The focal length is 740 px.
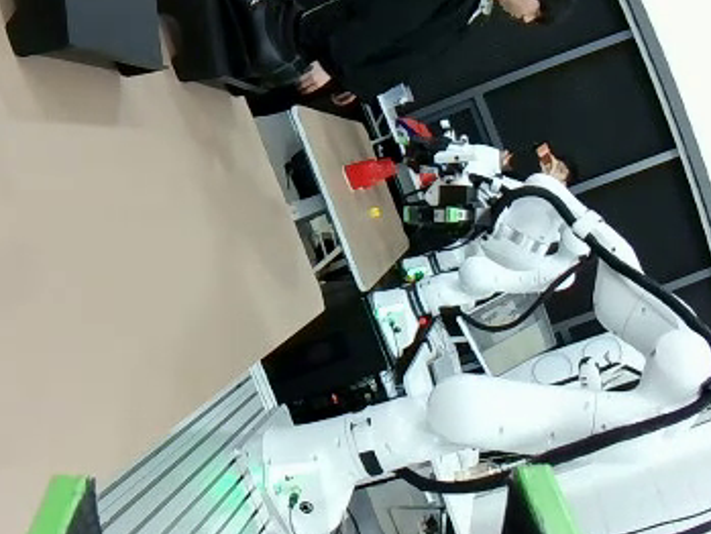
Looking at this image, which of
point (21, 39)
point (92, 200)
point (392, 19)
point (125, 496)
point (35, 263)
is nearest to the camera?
point (35, 263)

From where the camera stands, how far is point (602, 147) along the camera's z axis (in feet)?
15.236

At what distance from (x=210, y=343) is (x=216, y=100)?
0.491 metres

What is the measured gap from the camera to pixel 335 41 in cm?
260.2

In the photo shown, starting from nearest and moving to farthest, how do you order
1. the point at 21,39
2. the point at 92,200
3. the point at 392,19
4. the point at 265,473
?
1. the point at 21,39
2. the point at 92,200
3. the point at 265,473
4. the point at 392,19

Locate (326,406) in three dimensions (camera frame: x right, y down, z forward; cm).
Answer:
(-9.3, 46.5, 243.3)

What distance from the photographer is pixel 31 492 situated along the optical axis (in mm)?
479

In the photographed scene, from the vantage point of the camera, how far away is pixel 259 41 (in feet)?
3.544

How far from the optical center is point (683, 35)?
4172 millimetres

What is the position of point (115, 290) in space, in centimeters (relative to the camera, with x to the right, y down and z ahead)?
(-23.3, 2.2, 69.2)

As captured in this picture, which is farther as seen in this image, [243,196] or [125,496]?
[243,196]

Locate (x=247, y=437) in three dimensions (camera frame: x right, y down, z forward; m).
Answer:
(-0.169, 0.268, 1.136)

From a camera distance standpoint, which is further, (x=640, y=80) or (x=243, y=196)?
(x=640, y=80)

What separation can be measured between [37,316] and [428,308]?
183.6cm

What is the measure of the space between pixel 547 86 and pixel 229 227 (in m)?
4.091

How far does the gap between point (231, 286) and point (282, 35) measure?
1.401 ft

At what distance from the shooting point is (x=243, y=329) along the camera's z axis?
956 millimetres

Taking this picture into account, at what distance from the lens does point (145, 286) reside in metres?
0.749

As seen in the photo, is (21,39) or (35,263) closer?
(35,263)

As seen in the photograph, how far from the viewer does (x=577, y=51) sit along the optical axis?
457.7 centimetres

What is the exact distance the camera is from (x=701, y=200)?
14.400ft

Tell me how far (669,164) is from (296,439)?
161.49 inches

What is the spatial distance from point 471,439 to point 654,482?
363.8 cm
